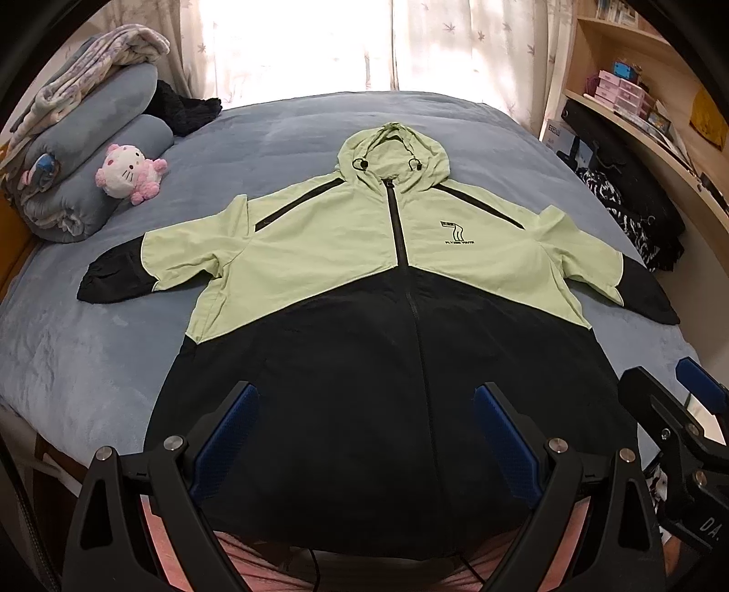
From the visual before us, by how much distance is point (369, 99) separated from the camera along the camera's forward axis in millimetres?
921

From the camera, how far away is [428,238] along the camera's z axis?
42.8 cm

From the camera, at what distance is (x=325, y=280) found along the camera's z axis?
1.193 feet

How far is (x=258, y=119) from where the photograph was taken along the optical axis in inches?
32.50

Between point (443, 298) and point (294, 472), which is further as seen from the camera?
point (443, 298)

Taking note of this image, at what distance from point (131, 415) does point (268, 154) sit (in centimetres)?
67.5

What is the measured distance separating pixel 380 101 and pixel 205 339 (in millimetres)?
1089

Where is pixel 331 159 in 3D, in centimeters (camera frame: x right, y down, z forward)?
(-7.5, -35.3, 59.3)

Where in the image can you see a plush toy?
[130,173]

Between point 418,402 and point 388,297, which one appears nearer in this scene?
point 418,402

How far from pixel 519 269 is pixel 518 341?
13.3 centimetres

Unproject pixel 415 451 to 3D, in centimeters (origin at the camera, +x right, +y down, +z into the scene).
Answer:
(4.7, 12.7, 22.2)

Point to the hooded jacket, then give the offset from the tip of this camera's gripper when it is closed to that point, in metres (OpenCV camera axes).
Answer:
[387,283], offset (0.033, -0.069, 0.233)

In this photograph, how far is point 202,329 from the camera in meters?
0.310

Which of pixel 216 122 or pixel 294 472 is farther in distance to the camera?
pixel 216 122

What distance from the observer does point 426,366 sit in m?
0.275

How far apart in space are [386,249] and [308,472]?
31.8 centimetres

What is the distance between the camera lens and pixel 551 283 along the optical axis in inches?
14.31

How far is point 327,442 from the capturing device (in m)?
0.232
